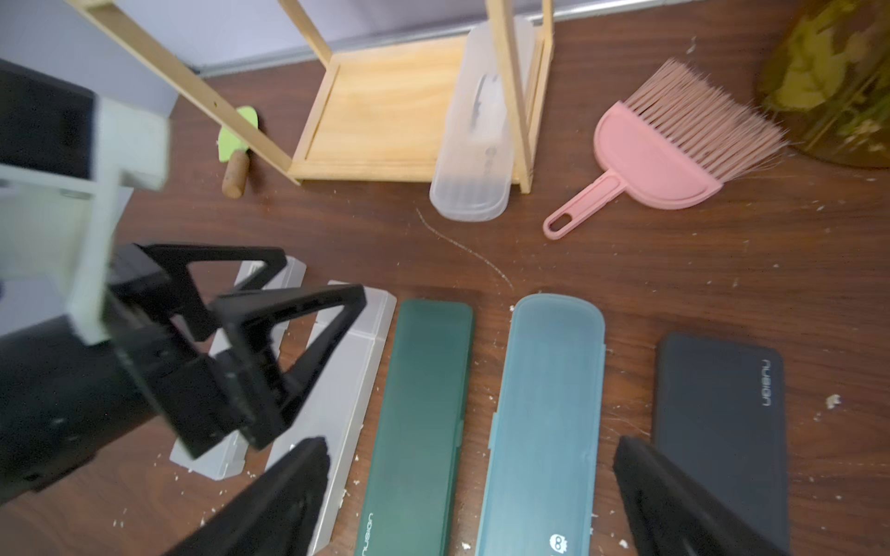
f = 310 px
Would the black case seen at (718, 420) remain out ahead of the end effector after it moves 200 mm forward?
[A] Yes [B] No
B
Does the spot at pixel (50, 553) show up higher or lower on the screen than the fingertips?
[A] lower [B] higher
A
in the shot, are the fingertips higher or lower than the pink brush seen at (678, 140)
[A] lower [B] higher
A
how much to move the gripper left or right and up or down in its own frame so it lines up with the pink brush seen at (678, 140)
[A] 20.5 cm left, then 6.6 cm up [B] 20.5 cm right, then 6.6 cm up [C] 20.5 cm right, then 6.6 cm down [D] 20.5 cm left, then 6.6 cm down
B
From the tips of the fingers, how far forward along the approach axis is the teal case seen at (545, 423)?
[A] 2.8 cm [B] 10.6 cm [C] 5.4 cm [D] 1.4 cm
B
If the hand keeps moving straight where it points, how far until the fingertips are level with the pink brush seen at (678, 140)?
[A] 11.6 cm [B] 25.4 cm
B
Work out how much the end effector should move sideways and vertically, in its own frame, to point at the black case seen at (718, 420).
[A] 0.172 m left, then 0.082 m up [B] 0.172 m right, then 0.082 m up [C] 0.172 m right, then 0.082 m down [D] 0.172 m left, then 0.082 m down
C
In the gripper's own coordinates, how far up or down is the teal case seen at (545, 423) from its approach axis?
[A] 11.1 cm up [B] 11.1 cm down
B
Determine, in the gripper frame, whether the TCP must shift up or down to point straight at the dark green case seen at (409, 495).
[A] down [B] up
A
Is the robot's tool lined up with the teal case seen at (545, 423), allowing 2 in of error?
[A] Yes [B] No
B
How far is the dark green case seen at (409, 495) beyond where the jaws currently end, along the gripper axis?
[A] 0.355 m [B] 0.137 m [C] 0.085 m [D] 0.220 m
C
